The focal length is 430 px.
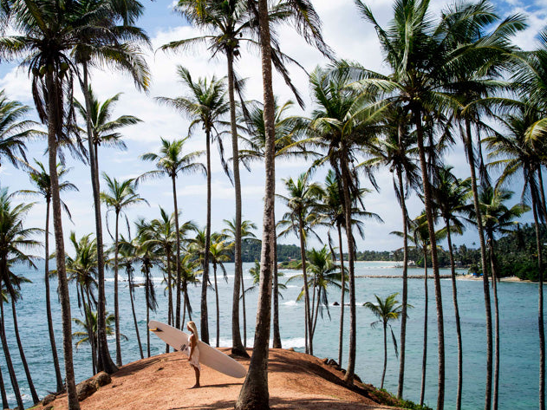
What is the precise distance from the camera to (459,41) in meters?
14.7

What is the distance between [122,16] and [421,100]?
960cm

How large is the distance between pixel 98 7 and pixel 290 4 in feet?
17.9

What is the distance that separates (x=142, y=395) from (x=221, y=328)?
49.7m

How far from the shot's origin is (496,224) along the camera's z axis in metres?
25.7

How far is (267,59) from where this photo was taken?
373 inches

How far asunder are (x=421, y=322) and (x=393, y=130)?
140 ft

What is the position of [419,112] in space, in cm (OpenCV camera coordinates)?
(461, -301, 1410)

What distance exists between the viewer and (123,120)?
1962cm

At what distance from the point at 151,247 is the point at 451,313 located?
4547 cm

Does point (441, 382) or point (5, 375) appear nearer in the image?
point (441, 382)

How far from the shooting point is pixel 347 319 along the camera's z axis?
5824cm

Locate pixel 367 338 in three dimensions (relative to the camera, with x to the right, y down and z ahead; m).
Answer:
(9.86, 14.13, 47.80)

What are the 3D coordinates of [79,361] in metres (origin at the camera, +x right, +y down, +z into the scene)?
(-21.14, 16.93, 45.63)

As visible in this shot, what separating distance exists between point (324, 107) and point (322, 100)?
0.41 meters

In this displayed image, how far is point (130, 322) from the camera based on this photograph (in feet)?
210

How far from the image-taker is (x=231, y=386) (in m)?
12.5

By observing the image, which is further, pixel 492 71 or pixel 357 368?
pixel 357 368

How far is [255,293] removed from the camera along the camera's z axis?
71562 millimetres

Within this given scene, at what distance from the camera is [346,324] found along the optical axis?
55.1 meters

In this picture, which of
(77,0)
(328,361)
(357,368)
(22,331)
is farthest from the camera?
(22,331)

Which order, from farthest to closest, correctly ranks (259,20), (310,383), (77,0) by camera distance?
(310,383) > (77,0) > (259,20)

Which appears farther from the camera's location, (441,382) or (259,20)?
(441,382)
